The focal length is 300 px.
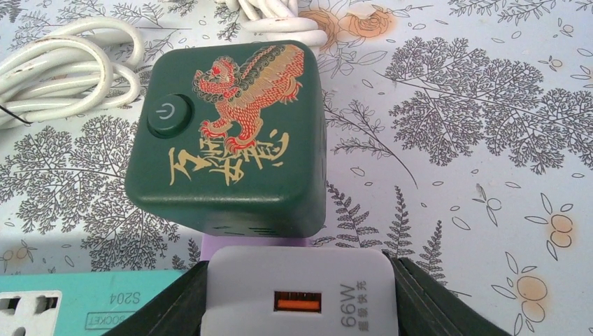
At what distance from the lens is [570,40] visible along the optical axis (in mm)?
184

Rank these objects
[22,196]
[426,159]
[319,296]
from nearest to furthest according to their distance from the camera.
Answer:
1. [319,296]
2. [426,159]
3. [22,196]

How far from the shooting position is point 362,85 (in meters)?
0.19

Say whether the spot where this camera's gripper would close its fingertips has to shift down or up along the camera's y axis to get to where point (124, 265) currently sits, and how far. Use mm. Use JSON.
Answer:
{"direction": "down", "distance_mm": 20}

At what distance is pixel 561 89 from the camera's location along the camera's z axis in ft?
0.57

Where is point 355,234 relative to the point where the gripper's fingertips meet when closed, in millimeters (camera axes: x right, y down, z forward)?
(29, 0, 64)

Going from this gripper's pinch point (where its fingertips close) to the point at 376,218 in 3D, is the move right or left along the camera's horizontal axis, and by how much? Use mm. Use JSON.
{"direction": "right", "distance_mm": 40}

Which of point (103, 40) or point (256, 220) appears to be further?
point (103, 40)

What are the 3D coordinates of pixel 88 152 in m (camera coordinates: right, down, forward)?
(-0.139, -0.012, 0.198)

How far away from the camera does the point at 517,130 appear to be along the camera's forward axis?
0.552 ft

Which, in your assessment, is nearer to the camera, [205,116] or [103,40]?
[205,116]

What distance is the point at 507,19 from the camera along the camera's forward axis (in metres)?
0.20

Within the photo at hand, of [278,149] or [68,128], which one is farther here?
[68,128]

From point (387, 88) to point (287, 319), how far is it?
0.506 ft

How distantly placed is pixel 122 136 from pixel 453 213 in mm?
208

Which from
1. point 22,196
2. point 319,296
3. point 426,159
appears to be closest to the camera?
point 319,296

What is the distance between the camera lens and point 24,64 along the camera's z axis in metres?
0.18

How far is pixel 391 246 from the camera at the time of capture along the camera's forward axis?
0.15 metres

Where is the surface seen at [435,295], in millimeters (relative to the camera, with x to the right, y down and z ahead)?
(31, 28, 67)

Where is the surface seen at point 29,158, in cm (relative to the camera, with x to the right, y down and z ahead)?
(-18.2, -0.8, 20.2)

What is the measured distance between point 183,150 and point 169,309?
1.66 inches

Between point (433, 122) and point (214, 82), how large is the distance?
13.5 centimetres

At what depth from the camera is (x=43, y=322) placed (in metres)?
0.13

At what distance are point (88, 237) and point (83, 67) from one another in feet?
0.35

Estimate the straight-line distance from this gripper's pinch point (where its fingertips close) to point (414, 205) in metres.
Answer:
0.09

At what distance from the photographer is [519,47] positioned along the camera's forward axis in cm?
18.6

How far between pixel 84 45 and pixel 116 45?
0.03 m
